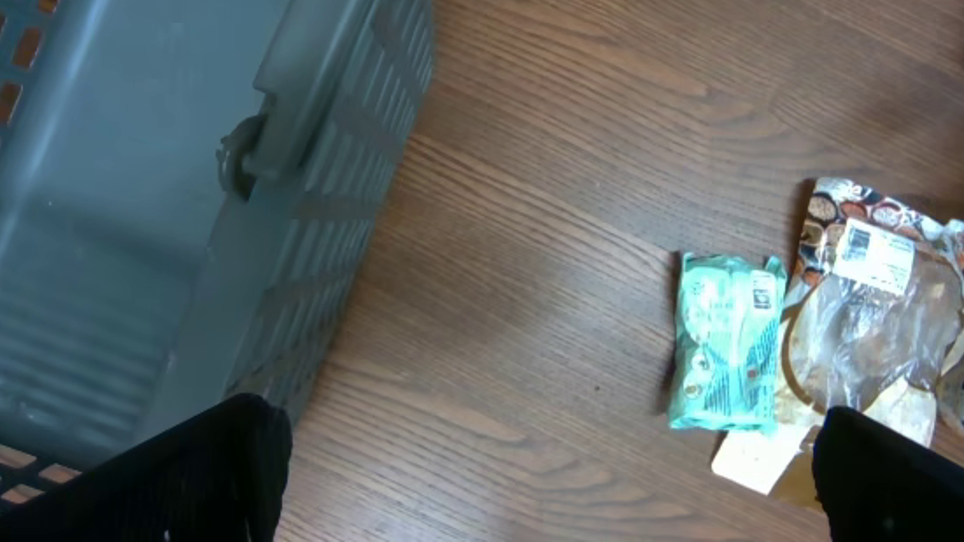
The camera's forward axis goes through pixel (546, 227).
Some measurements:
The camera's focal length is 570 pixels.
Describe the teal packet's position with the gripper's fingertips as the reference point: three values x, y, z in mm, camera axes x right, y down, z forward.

(128, 9, 294)

